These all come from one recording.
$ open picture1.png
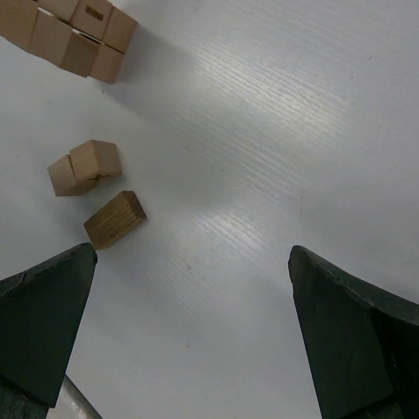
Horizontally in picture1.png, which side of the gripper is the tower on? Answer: Left
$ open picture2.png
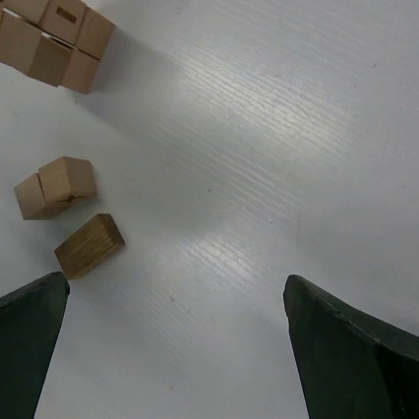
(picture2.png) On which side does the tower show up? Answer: Left
